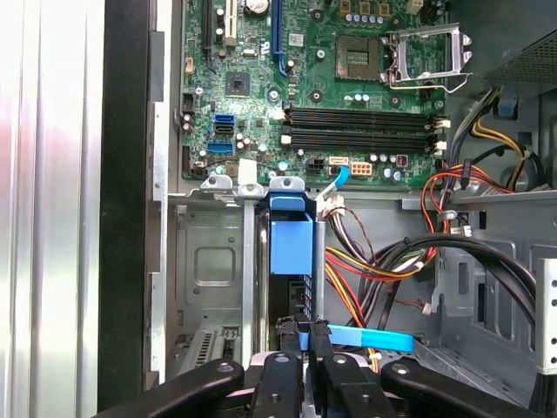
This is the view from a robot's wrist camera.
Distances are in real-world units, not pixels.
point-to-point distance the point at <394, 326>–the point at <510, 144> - 194 millimetres
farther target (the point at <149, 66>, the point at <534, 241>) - the point at <534, 241>
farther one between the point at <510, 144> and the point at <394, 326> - the point at <394, 326>
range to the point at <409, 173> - 325 millimetres
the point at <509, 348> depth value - 246 millimetres
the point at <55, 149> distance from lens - 309 millimetres
